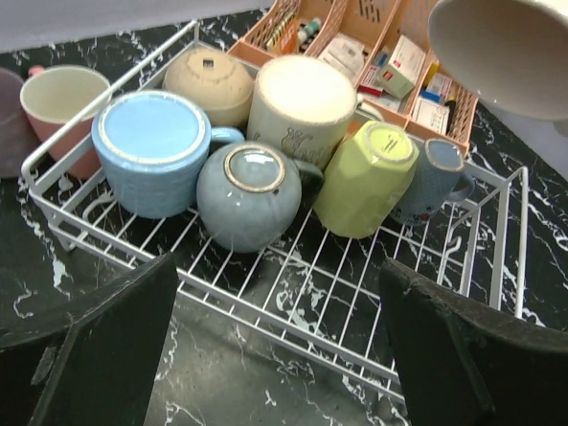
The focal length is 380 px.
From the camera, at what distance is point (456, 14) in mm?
185

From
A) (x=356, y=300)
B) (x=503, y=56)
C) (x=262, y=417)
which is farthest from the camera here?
(x=356, y=300)

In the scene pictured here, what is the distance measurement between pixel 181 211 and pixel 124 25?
1.307ft

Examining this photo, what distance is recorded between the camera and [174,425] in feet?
1.063

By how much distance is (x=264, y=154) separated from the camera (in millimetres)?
338

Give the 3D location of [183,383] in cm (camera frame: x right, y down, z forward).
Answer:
(-9.3, 15.8, 34.3)

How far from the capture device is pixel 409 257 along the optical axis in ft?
1.540

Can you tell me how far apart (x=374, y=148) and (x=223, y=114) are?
15.6 cm

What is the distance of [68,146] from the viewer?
372 millimetres

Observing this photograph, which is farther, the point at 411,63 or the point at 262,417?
the point at 411,63

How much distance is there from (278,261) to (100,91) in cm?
26.4

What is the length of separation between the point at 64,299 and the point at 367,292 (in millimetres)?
318

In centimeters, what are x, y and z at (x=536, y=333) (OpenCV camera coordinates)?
(4.9, 2.3, 7.2)

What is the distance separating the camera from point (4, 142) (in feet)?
1.208

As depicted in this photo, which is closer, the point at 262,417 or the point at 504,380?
the point at 504,380

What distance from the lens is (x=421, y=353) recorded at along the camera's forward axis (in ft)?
0.333

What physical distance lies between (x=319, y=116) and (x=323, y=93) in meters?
0.032

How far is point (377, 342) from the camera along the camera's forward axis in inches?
15.89

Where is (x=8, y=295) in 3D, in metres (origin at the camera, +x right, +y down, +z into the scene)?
(-0.263, 0.079, 0.351)

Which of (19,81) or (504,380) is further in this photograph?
(19,81)

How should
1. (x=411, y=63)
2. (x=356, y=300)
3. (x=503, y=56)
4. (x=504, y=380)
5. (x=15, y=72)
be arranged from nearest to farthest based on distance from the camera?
(x=504, y=380)
(x=503, y=56)
(x=356, y=300)
(x=15, y=72)
(x=411, y=63)

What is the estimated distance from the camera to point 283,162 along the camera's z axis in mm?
337
